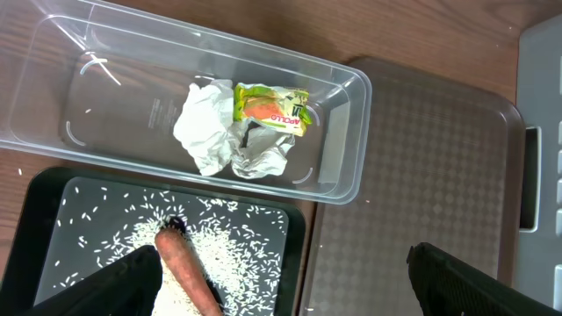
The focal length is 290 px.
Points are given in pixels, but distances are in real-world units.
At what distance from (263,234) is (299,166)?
9.3 cm

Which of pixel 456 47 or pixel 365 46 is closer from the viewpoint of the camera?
pixel 365 46

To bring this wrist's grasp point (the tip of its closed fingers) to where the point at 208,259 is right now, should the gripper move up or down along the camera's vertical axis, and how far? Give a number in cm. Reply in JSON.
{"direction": "down", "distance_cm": 8.1}

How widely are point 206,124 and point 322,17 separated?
22.1cm

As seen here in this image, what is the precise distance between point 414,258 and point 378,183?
0.294 metres

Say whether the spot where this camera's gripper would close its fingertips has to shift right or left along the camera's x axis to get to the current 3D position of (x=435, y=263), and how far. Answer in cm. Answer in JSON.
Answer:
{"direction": "right", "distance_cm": 4.5}

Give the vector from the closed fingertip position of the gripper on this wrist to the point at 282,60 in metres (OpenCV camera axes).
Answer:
(0.000, -0.129, 0.181)

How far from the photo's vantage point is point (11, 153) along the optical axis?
0.296m

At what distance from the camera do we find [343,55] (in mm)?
385

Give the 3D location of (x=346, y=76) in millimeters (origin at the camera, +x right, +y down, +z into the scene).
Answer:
(63, -82, 285)

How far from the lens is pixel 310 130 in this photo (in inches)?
14.26

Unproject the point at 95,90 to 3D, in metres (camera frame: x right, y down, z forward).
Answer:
(-0.210, -0.076, 0.316)

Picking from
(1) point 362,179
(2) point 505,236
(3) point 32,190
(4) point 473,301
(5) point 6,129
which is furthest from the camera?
(2) point 505,236

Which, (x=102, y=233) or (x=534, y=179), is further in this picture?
(x=534, y=179)

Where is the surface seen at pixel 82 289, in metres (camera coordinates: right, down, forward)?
(-0.046, 0.030, 0.064)

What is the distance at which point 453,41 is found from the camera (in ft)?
1.399

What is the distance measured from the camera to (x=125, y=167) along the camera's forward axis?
24.6 centimetres

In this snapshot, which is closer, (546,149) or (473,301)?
(473,301)

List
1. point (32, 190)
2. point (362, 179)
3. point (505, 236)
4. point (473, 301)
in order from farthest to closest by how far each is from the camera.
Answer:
point (505, 236), point (362, 179), point (32, 190), point (473, 301)

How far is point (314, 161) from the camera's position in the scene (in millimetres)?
360

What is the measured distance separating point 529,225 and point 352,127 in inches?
12.35

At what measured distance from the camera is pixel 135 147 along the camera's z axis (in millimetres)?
320

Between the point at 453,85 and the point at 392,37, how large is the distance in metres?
0.114

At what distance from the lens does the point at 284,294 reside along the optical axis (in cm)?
33.7

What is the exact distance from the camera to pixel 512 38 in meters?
0.451

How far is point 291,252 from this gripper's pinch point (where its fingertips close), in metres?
0.259

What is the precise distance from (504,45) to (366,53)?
243 millimetres
